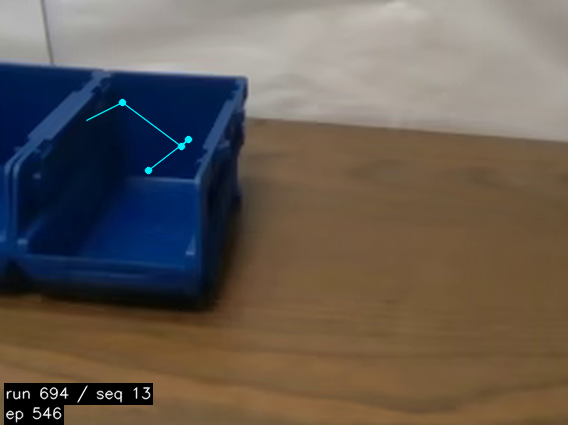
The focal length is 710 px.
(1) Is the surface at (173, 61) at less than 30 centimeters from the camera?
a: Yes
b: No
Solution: b
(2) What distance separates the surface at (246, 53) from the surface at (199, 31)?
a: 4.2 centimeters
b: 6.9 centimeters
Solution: a
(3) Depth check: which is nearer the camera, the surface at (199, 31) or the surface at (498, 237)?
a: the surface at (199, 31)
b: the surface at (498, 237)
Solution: b
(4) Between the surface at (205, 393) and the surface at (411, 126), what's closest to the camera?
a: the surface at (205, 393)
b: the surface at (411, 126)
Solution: a
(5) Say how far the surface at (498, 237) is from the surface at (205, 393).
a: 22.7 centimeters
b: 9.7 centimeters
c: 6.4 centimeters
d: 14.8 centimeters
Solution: a
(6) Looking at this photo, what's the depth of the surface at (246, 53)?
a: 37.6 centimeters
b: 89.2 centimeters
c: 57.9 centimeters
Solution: c
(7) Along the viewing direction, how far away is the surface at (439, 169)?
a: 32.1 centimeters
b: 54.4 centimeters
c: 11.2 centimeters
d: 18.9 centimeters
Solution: b
